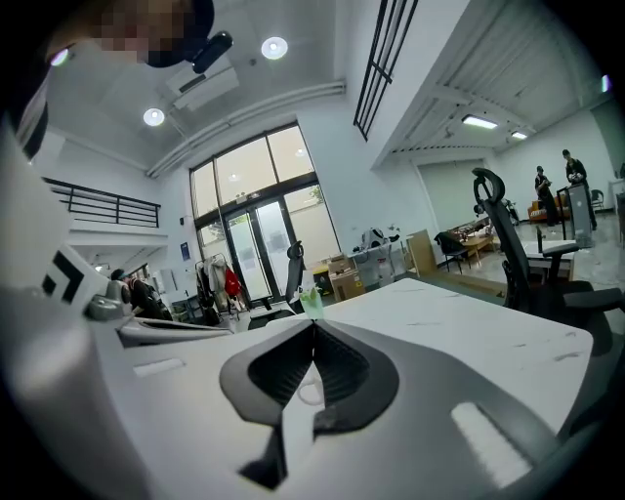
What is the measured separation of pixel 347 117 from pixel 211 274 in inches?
191.03

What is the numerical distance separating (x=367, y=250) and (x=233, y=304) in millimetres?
2945

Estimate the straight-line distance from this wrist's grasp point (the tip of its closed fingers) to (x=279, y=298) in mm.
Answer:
3536

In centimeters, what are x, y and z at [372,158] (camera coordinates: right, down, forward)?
(117.1, -180.8, 259.9)

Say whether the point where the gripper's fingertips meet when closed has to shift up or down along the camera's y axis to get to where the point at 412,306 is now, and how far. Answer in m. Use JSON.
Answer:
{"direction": "down", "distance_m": 0.132}

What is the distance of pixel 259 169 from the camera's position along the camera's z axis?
3345mm

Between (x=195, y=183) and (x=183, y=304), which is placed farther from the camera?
(x=195, y=183)

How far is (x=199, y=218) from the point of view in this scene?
11.021ft

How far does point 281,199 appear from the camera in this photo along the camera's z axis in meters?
3.349

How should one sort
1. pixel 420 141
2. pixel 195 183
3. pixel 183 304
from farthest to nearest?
pixel 195 183
pixel 183 304
pixel 420 141

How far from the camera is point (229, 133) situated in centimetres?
291.9

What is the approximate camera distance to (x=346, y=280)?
2326 mm

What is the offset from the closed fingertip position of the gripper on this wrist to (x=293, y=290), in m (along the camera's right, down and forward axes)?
(-0.187, 0.338, 1.213)

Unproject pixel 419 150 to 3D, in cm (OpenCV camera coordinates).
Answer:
(253.7, -235.6, 273.3)

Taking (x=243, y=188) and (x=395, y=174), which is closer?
(x=395, y=174)

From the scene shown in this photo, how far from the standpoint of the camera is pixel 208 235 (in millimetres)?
3418

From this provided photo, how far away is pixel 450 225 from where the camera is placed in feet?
9.051

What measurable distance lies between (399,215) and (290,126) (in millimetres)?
3590

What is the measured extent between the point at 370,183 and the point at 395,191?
0.595 m

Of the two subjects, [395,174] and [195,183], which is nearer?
[395,174]

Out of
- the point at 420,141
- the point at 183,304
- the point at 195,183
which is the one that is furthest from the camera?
the point at 195,183

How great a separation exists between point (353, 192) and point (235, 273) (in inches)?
130.05

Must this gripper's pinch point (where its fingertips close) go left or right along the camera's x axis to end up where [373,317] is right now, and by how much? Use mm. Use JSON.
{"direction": "right", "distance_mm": 195}

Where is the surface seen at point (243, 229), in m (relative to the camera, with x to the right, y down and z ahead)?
(-1.727, -0.443, 3.375)

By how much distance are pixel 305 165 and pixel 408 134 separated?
2.334 metres

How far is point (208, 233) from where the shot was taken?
3.416 meters

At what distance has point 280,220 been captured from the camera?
336.6 centimetres
